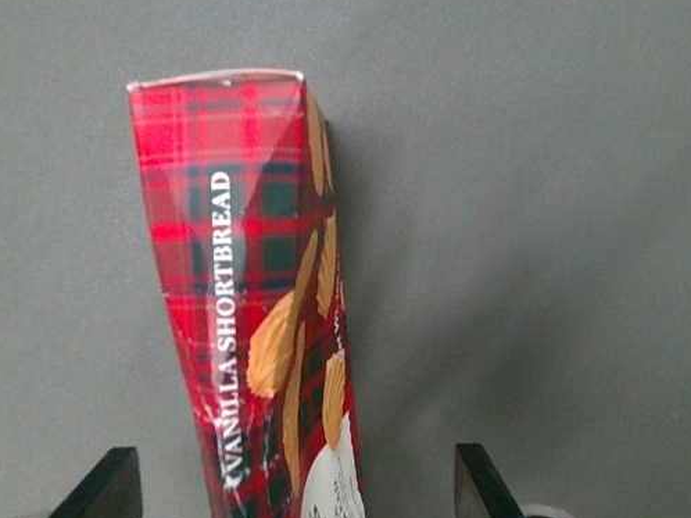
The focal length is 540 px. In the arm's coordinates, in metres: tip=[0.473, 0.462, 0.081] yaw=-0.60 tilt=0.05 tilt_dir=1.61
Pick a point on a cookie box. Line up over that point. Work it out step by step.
Cookie box: pixel (253, 325)
Going straight down, the gripper lands at: (292, 450)
Gap right in the image ≈ -0.003 m
Gap up in the image ≈ 0.047 m
Image right, in the arm's axes = (cos(yaw), sin(yaw)) = (cos(-0.60), sin(-0.60)) = (0.825, -0.565)
Image up, in the arm's axes = (-sin(yaw), cos(yaw)) = (0.565, 0.825)
Move = gap right × image right + gap up × image up = -0.003 × (0.825, -0.565) + 0.047 × (0.565, 0.825) = (0.024, 0.040) m
Target = tip + move = (0.473, 0.462) + (0.024, 0.040) = (0.497, 0.502) m
Distance to move = √(0.024² + 0.040²) = 0.047 m
Lined up already (within 0.02 m)? 0.047 ≥ 0.02, so no
